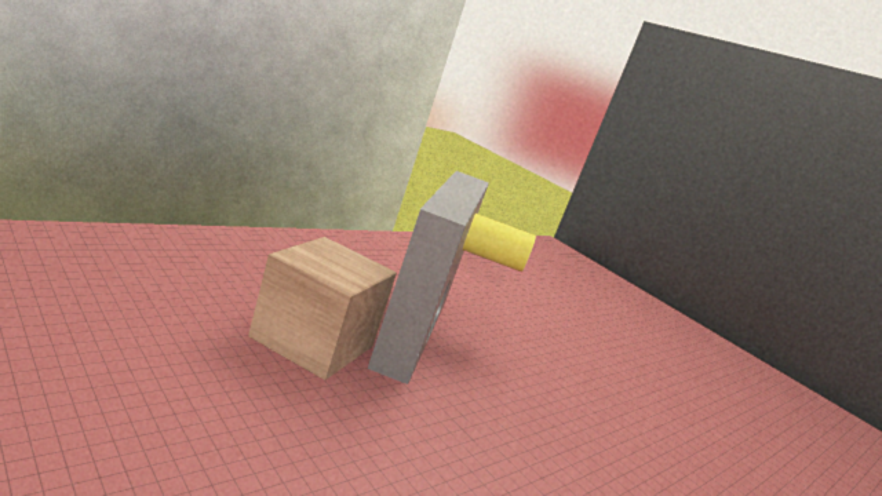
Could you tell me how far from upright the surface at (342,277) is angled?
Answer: 90 deg
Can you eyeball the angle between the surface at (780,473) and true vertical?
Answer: 90 deg
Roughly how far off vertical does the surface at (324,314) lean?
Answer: 0 deg
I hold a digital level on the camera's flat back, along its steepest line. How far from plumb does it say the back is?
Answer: 19 deg
